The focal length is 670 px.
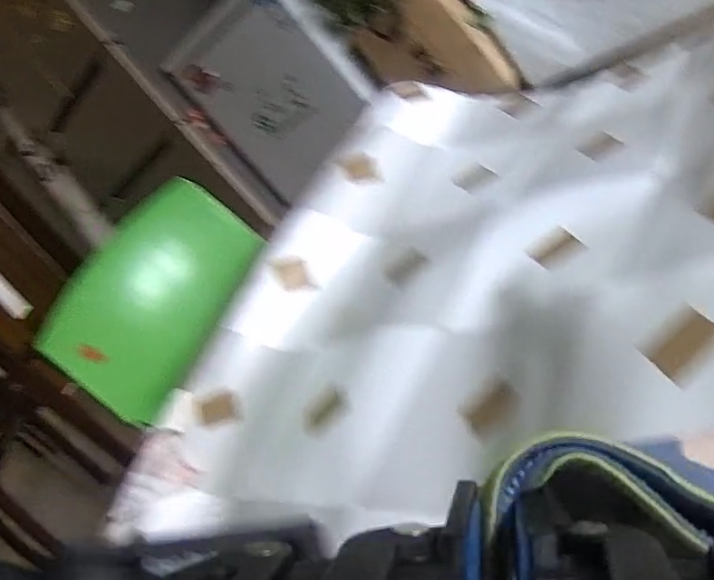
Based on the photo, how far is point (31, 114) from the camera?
232.5cm

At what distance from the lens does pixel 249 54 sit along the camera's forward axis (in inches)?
72.53

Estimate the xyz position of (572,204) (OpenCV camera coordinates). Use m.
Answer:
(0.209, -0.086, 0.637)

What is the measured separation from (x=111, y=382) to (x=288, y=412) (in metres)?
0.22

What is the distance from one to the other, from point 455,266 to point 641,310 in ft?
0.87

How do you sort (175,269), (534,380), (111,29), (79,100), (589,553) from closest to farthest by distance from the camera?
(589,553) < (534,380) < (175,269) < (111,29) < (79,100)

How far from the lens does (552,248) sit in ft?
1.98

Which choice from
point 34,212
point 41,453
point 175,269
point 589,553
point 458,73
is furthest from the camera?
point 34,212

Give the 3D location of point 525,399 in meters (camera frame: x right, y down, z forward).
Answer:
(0.115, 0.075, 0.449)

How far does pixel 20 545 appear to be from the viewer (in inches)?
63.77

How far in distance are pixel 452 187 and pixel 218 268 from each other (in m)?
0.30

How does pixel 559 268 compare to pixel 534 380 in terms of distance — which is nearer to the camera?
pixel 534 380

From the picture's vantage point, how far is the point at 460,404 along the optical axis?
0.51m

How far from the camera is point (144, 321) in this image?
2.467ft

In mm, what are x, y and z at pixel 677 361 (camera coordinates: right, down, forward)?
(180, 40, 349)

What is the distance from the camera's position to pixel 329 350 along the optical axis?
685 millimetres

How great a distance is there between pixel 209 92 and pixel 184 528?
1656 mm

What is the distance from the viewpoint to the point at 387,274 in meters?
0.73

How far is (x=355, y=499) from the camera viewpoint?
49.2 cm

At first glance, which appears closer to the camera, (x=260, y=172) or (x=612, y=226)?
(x=612, y=226)

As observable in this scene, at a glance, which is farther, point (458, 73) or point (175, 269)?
point (458, 73)

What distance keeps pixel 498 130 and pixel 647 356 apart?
0.59 metres

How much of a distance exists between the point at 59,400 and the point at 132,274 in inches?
43.58
